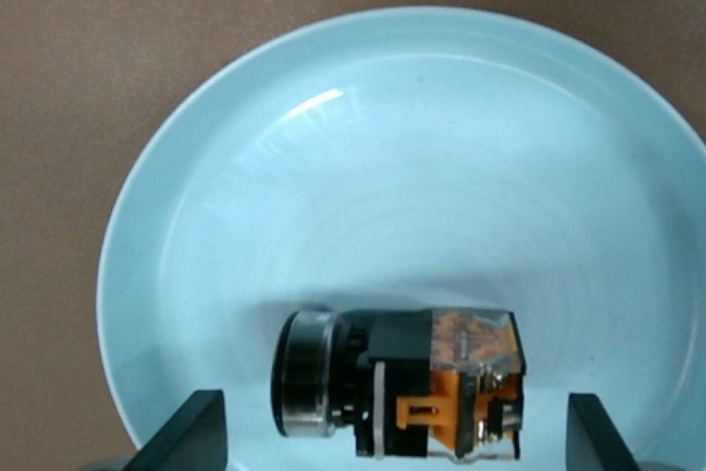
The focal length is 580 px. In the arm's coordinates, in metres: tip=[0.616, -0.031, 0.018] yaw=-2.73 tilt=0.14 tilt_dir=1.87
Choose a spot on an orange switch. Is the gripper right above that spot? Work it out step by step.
Orange switch: pixel (406, 386)
Where the gripper would land: (396, 424)
Offset right in the image ≈ 0.004 m
Offset up in the image ≈ 0.019 m
Image right, in the arm's axes = (cos(yaw), sin(yaw)) = (cos(-2.73), sin(-2.73)) = (-0.916, -0.400)
Image up, in the arm's axes = (-sin(yaw), cos(yaw)) = (0.400, -0.916)
Move = offset right × image right + offset up × image up = 0.004 × (-0.916, -0.400) + 0.019 × (0.400, -0.916) = (0.004, -0.019) m
Goal = tip + move = (0.616, -0.031) + (0.004, -0.019) = (0.620, -0.050) m
Distance to move = √(0.004² + (-0.019)²) = 0.019 m
Lined up (within 0.02 m)? 0.019 < 0.02, so yes
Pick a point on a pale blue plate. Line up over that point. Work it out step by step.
Pale blue plate: pixel (220, 184)
Where the gripper would land: (396, 424)
Offset right in the image ≈ -0.049 m
Offset up in the image ≈ 0.067 m
Image right, in the arm's axes = (cos(yaw), sin(yaw)) = (cos(-2.73), sin(-2.73)) = (-0.916, -0.400)
Image up, in the arm's axes = (-sin(yaw), cos(yaw)) = (0.400, -0.916)
Move = offset right × image right + offset up × image up = -0.049 × (-0.916, -0.400) + 0.067 × (0.400, -0.916) = (0.072, -0.042) m
Goal = tip + move = (0.616, -0.031) + (0.072, -0.042) = (0.688, -0.073) m
Distance to move = √(0.072² + (-0.042)²) = 0.083 m
Lined up already (within 0.02 m)? 0.083 ≥ 0.02, so no
